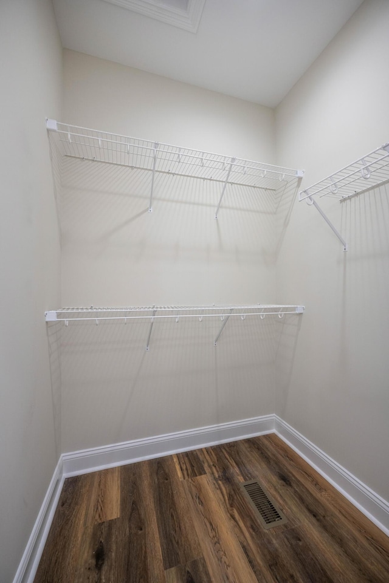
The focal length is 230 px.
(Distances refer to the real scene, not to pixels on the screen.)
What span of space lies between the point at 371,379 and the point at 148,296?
1.43 m

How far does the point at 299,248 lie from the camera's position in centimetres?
178

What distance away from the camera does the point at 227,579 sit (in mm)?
990

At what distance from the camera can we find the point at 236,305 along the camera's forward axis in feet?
6.23

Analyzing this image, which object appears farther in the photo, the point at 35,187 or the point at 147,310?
the point at 147,310

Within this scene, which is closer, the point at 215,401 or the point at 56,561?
the point at 56,561

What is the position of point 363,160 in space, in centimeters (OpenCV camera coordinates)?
(73, -57, 101)

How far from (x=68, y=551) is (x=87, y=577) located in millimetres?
163

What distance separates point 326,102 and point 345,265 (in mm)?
1083

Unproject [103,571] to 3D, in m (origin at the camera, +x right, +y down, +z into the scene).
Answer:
(-0.40, 1.22, 1.02)

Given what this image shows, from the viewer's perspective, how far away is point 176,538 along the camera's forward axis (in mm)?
1153

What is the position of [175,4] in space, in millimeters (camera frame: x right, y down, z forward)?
(-108, -1614, 1307)

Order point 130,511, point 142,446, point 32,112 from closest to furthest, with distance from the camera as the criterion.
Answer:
point 32,112 < point 130,511 < point 142,446

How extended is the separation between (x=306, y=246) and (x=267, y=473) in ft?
5.22

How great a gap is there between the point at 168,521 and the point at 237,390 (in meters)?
0.94

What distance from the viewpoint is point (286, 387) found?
1.90 meters

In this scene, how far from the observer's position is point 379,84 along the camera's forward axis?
3.97 feet

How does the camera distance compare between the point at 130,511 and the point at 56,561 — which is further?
the point at 130,511

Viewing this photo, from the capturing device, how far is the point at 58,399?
1.44m

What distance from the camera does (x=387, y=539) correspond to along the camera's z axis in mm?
1138

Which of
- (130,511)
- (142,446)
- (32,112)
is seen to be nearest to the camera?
(32,112)

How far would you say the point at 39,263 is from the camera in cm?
113

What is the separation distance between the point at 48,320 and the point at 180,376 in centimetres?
98
